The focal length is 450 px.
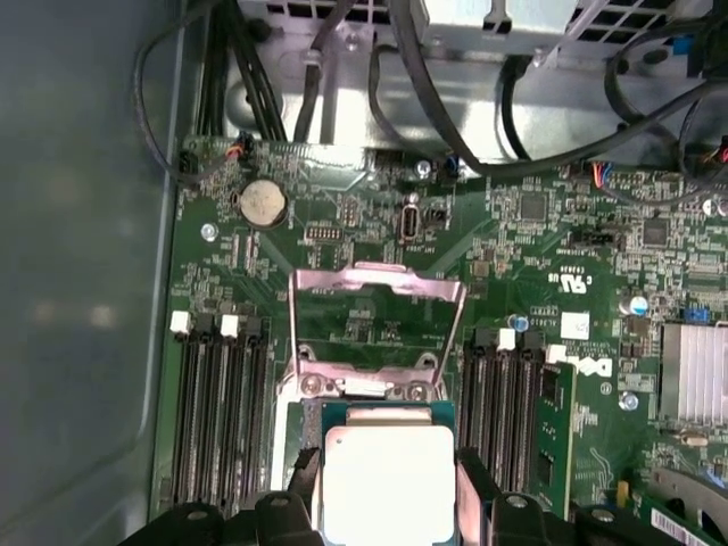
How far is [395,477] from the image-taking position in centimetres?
14.5

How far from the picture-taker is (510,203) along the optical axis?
0.210 meters

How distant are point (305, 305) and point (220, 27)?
0.472ft

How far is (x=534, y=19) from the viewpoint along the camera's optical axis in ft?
0.419

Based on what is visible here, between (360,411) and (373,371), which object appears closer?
(360,411)

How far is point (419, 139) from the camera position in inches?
8.79

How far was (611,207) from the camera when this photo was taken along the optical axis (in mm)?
211

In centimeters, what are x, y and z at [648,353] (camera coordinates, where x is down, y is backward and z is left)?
(3.4, -20.7, -13.3)

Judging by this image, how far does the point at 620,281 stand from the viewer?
20.9cm

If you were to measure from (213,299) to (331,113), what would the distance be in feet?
0.353

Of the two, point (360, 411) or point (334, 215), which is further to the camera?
point (334, 215)

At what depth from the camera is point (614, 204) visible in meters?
0.211

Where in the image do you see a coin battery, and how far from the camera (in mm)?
(261, 203), 201 mm

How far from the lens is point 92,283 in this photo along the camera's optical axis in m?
0.150

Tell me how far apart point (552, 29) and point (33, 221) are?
0.154 m

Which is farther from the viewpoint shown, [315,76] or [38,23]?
[315,76]

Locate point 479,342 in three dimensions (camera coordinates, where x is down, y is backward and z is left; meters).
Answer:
(0.028, -0.201, -0.052)

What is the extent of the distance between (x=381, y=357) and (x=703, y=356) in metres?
0.142
